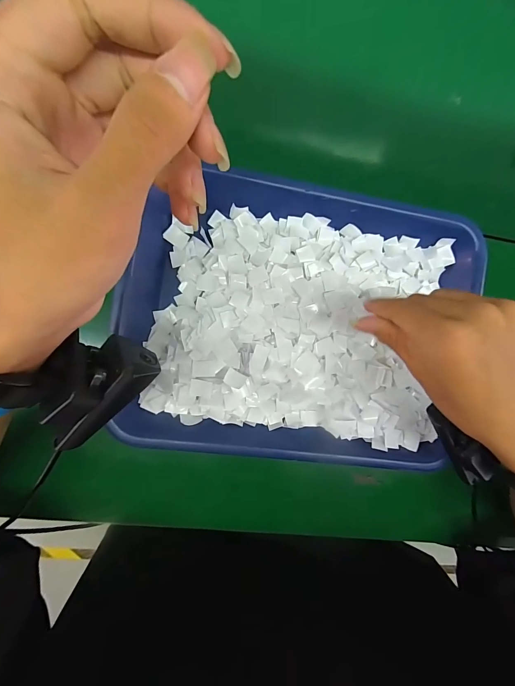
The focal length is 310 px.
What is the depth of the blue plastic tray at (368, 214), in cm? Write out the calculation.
Edge pixels: (116, 290), (483, 290)
Actual size ≈ 35.0 cm
Size in pixels = 483 - 116 = 367 px
Depth = focal length × actual size / size in pixels = 310 × 35.0 / 367 = 29.6 cm
